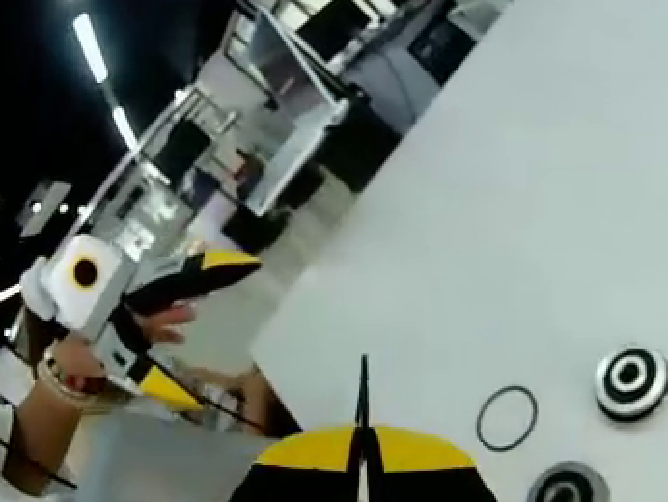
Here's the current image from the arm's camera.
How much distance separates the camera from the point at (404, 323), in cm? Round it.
37

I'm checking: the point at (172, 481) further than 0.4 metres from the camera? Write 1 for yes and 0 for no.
0

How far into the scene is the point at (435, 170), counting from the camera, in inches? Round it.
21

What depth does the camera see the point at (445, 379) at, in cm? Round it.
29

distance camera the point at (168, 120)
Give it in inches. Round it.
194

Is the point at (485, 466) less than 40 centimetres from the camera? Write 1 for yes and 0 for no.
1

